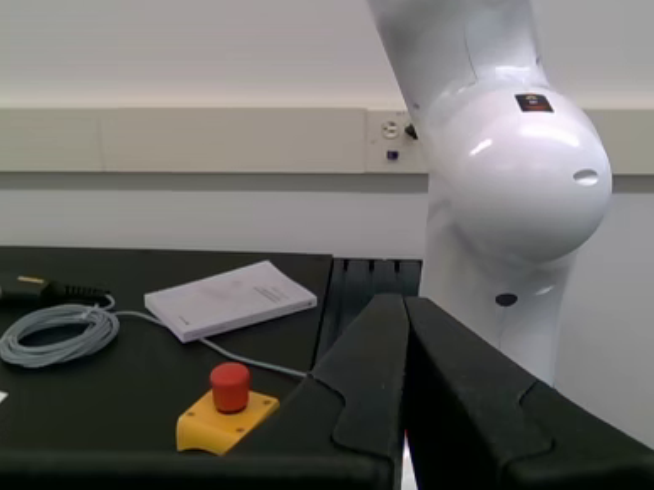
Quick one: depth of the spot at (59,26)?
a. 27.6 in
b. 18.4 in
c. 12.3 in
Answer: a.
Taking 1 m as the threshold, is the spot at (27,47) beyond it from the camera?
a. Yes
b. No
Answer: b.
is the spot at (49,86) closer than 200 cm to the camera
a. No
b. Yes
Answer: b.
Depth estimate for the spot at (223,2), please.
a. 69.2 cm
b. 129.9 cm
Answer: a.
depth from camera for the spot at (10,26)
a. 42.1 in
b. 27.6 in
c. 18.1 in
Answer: b.
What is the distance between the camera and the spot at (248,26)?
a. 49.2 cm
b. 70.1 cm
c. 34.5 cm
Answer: b.
